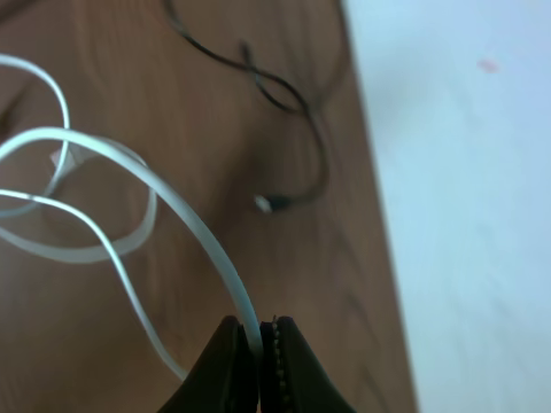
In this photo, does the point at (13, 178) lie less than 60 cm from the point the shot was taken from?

Yes.

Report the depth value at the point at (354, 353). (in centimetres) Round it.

Approximately 52 cm.

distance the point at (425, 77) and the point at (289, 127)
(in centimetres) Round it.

Roughly 17 cm.

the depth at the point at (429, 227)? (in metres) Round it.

Close to 0.50 m.

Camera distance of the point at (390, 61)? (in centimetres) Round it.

The camera is 48 cm from the point at (390, 61).

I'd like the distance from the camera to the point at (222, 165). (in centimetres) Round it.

It's roughly 40 cm from the lens.

